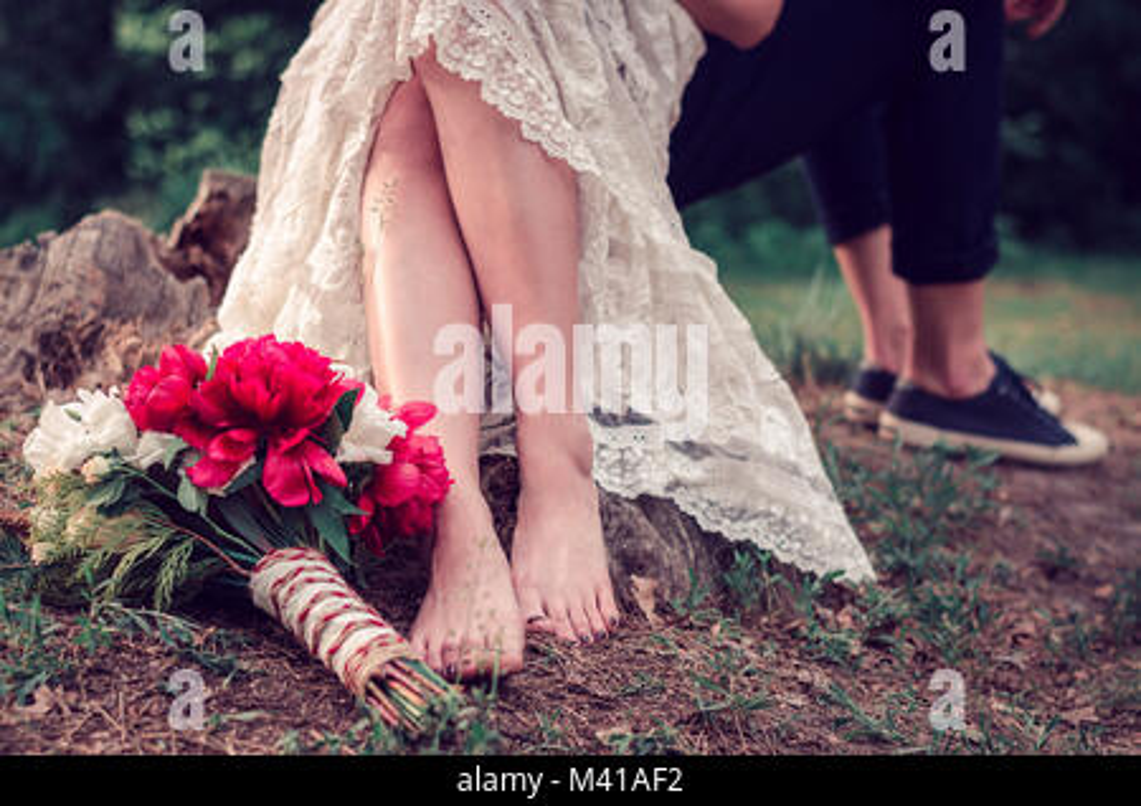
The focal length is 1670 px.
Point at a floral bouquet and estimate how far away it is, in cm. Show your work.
Position in the image: (247, 498)
Edges: (39, 422), (419, 533)
Apparent span = √((419 − 39)² + (533 − 422)²) = 396 px
Real span ≈ 30.3 cm
Depth = focal length × real span ÷ apparent span = 1670 × 30.3 ÷ 396 = 127.8 cm
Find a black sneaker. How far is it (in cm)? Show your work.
Position in the image: (992, 424)
Edges: (886, 409), (1106, 442)
Apparent span = √((1106 − 886)² + (442 − 409)²) = 222 px
Real span ≈ 25.7 cm
Depth = focal length × real span ÷ apparent span = 1670 × 25.7 ÷ 222 = 193.3 cm
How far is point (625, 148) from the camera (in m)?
1.487
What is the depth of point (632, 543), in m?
1.500
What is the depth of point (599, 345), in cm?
148.7
